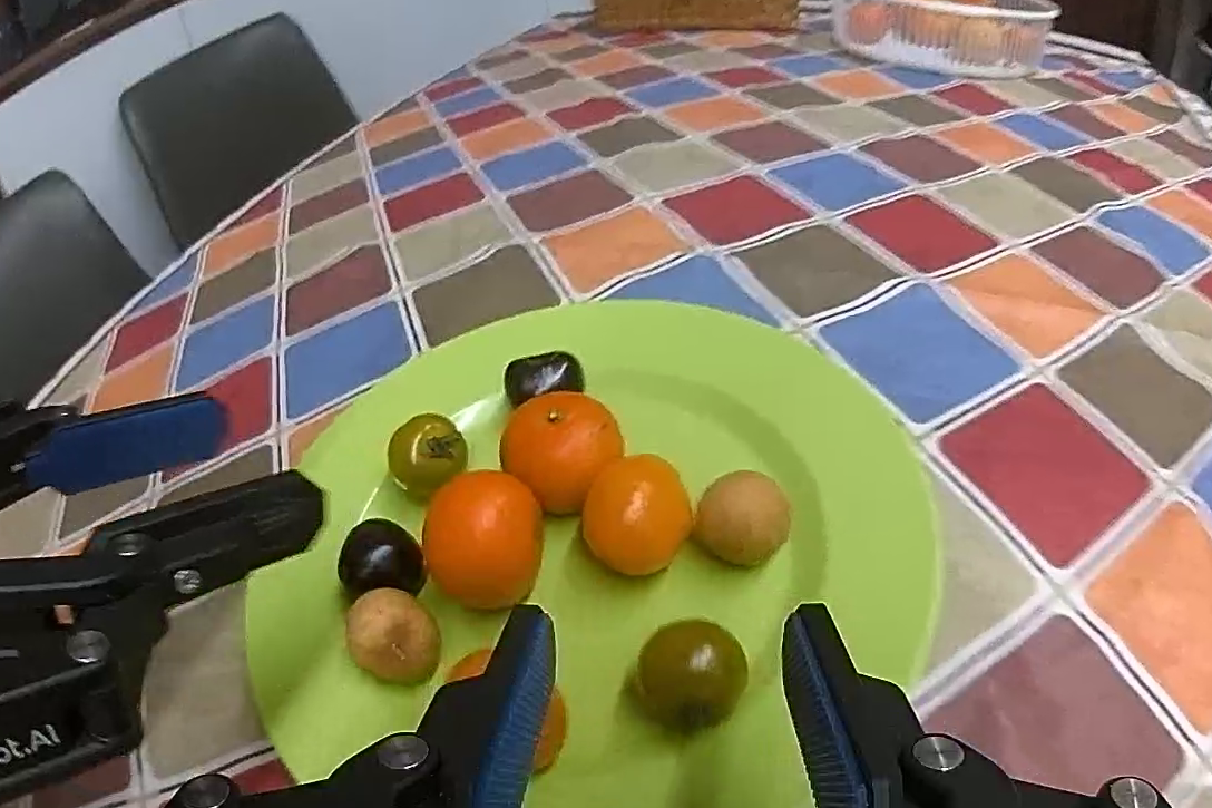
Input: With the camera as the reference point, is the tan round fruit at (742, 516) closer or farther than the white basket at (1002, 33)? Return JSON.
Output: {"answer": "closer"}
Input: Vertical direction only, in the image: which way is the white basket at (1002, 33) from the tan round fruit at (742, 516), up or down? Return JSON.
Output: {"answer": "up"}
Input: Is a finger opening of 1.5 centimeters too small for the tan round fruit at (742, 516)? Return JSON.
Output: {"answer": true}
